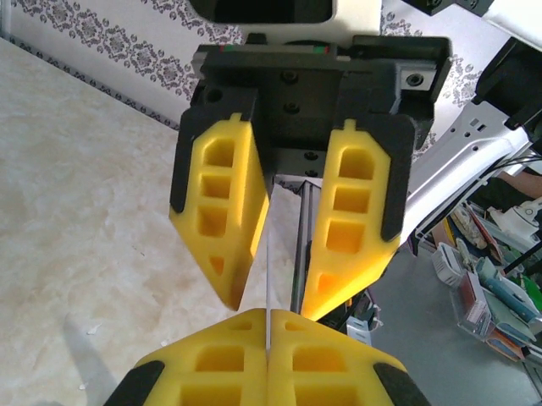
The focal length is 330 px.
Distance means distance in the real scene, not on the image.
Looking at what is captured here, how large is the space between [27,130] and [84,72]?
29.9 centimetres

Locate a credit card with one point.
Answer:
(268, 288)

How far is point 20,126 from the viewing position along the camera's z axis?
1.588 ft

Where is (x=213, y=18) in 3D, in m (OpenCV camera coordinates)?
(-0.015, -0.055, 0.096)

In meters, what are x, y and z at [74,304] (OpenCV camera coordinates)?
(-0.197, 0.101, 0.341)

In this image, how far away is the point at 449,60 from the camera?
4.52 inches

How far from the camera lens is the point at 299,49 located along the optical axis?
119 millimetres

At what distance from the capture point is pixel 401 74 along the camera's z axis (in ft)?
0.395

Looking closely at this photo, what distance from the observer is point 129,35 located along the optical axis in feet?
2.182

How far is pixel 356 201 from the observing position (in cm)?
10.7

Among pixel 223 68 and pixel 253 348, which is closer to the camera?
pixel 253 348

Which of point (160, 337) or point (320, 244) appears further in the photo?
point (160, 337)

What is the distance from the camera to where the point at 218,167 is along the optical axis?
11.2 cm

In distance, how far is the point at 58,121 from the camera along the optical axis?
531mm

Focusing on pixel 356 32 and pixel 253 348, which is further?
pixel 356 32

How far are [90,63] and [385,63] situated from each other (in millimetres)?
773

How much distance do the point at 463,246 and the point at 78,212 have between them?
0.772 meters

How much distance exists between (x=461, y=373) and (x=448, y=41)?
60.2 cm
